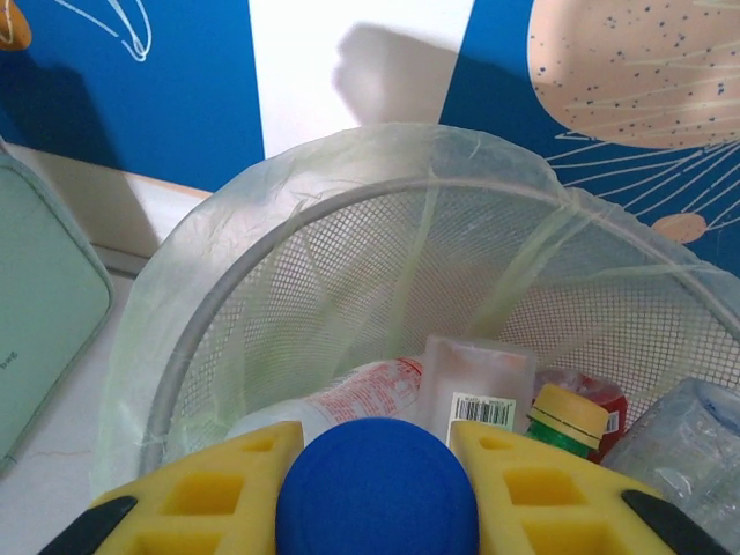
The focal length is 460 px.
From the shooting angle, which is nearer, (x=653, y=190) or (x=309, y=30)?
(x=309, y=30)

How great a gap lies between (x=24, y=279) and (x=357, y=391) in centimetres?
27.3

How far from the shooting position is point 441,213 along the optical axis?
0.804 feet

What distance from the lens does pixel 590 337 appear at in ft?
0.874

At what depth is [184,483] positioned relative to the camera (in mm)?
71

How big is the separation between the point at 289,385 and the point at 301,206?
144mm

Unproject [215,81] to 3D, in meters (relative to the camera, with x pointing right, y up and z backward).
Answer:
(-0.105, 0.132, -0.305)

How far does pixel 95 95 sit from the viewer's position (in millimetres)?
337

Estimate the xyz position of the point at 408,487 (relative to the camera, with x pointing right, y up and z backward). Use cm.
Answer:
(0.6, -3.3, -7.1)

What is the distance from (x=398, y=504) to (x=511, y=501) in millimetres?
17

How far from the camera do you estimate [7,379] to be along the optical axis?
350 millimetres

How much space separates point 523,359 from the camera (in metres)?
0.233

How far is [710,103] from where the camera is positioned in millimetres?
248

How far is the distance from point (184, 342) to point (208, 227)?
0.047 meters

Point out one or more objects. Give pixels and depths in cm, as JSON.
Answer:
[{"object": "bin", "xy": [347, 289], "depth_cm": 27.6}, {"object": "blue-capped bottle", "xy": [376, 497], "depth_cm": 7.0}]

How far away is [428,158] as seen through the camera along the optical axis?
230 millimetres

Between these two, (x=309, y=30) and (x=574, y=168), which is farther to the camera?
(x=574, y=168)

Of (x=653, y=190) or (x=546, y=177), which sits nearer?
(x=546, y=177)
